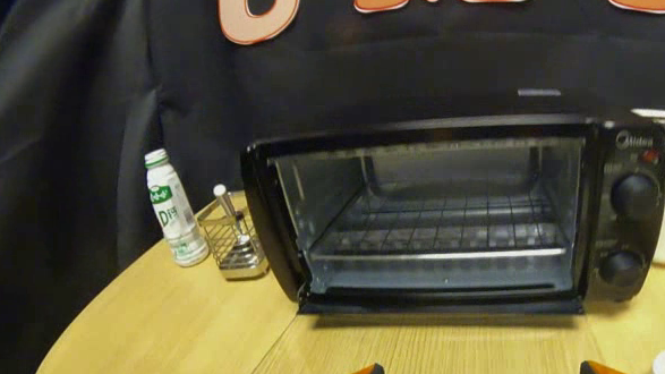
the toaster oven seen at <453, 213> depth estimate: 42cm
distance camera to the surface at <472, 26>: 59cm
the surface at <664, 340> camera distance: 18cm
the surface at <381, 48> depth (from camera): 68cm
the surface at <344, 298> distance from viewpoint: 32cm
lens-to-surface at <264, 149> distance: 29cm
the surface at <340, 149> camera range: 27cm
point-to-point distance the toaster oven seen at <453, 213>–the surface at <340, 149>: 21cm
